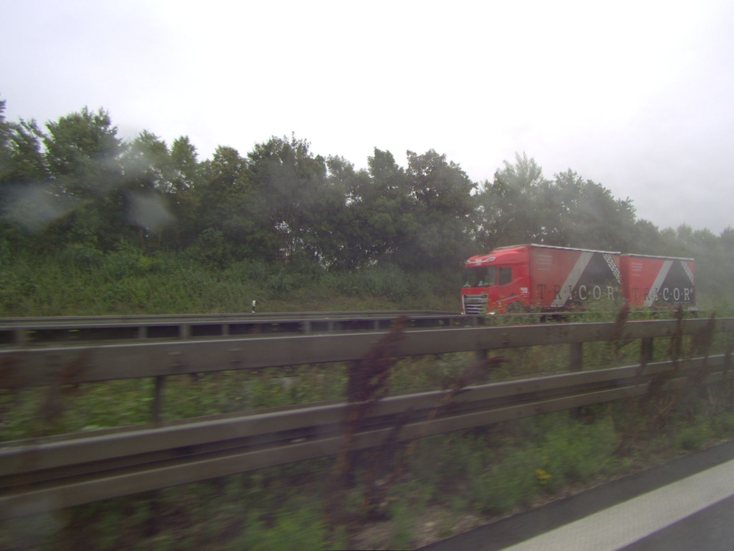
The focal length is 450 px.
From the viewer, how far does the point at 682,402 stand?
203 inches

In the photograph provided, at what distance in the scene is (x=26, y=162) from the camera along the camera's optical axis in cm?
2660

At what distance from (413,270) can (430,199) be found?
5.55 metres

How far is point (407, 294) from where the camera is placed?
30.7 meters

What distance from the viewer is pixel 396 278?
3186 cm

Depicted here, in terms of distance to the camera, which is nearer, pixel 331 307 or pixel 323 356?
pixel 323 356

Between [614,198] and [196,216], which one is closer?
[196,216]

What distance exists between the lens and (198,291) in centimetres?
2540

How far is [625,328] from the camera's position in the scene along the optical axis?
4.31 meters

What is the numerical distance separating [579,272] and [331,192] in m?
16.9

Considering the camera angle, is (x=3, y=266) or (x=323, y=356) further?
(x=3, y=266)

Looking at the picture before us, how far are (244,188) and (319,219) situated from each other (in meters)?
5.35

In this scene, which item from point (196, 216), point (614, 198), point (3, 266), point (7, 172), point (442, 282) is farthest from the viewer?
point (614, 198)

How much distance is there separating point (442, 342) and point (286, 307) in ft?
78.4

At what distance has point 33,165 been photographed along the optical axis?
2514 centimetres

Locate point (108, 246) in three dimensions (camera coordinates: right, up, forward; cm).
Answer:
(-1519, 161, 2679)

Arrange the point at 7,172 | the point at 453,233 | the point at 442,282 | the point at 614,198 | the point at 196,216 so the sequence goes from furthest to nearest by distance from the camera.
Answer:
the point at 614,198
the point at 453,233
the point at 442,282
the point at 196,216
the point at 7,172

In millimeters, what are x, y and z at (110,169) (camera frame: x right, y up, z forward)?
(-14793, 5869, 26329)

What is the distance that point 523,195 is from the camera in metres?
42.1

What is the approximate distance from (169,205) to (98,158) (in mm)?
4858

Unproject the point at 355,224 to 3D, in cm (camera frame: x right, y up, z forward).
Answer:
(-86, 362, 3333)

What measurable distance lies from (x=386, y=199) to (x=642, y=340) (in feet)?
99.9

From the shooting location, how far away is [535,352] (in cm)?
570
